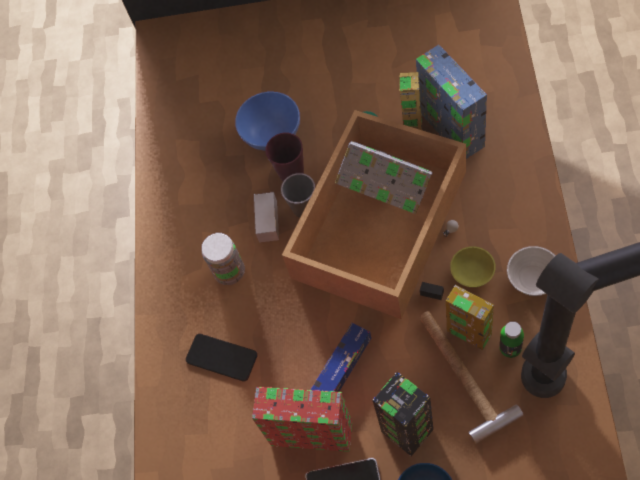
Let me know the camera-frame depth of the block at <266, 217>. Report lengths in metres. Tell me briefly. The depth is 2.15 m.
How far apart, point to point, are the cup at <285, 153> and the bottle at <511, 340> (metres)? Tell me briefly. About 0.68 m.
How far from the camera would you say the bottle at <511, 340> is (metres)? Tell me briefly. Around 1.90 m.
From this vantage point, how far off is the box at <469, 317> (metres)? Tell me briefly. It's about 1.88 m away.
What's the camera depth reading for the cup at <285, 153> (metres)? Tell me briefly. Its depth is about 2.22 m.
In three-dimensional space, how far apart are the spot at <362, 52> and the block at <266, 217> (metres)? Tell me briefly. Straight line: 0.51 m.
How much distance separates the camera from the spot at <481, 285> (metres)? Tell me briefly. About 2.03 m.
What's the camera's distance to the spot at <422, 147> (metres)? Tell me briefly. Roughly 2.14 m.
